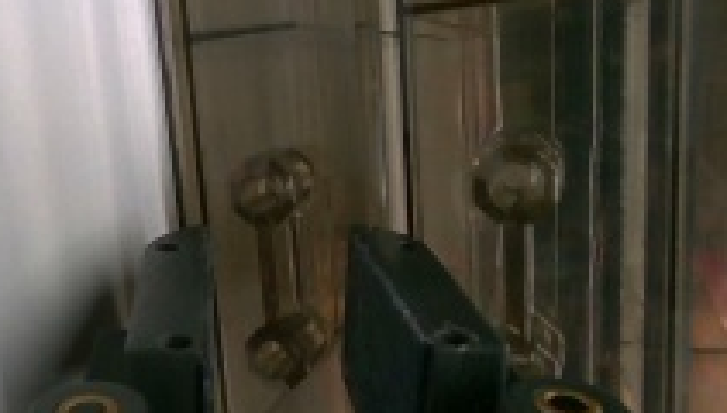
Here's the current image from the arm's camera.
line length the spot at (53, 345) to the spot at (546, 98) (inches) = 3
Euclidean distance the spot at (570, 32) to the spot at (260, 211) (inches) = 2
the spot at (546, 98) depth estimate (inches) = 4
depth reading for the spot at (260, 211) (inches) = 4
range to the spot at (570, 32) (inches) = 4
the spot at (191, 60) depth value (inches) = 4
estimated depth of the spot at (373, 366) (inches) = 3
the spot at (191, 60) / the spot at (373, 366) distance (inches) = 2
